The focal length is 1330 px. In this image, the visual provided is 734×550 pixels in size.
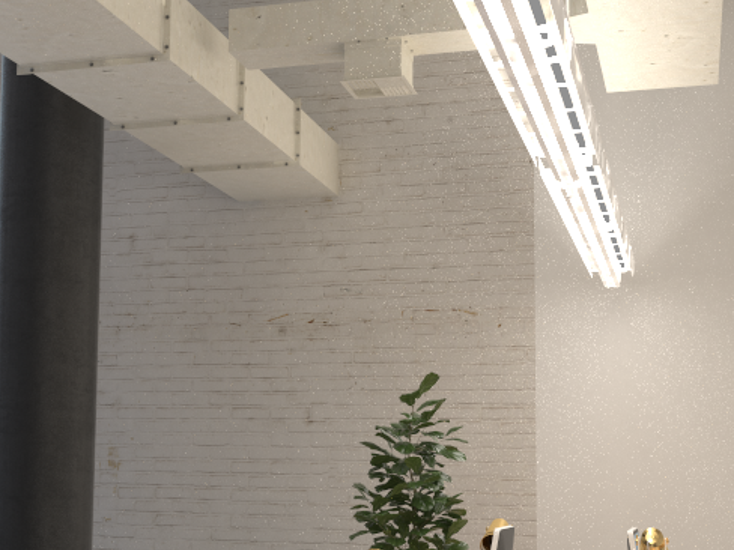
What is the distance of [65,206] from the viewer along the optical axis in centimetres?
644

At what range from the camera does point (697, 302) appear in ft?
23.0

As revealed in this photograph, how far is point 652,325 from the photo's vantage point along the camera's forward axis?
7.05 meters

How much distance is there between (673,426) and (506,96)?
3606 mm

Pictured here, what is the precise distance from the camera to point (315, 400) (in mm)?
7402

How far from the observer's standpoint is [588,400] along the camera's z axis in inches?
278

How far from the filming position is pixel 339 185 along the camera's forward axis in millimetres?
7556

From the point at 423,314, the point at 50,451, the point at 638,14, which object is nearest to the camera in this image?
the point at 638,14

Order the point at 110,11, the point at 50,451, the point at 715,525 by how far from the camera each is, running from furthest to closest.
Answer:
the point at 715,525 > the point at 50,451 > the point at 110,11

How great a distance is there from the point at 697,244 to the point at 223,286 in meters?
2.58

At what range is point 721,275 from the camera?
7009mm

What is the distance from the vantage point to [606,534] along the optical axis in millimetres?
6941

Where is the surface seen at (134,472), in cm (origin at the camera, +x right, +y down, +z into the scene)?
(-134, 114, 758)

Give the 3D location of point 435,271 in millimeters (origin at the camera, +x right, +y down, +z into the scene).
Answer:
(367, -18, 7354)

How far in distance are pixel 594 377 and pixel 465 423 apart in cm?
71

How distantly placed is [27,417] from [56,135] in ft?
4.55

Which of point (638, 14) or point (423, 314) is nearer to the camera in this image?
point (638, 14)

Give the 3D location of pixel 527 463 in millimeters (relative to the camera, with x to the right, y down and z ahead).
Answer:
(835, 993, 7085)

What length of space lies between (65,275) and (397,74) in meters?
2.16

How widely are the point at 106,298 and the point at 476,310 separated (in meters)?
2.19

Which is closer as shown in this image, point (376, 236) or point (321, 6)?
point (321, 6)

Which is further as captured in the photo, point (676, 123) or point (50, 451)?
point (676, 123)

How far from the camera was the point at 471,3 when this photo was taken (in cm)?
509
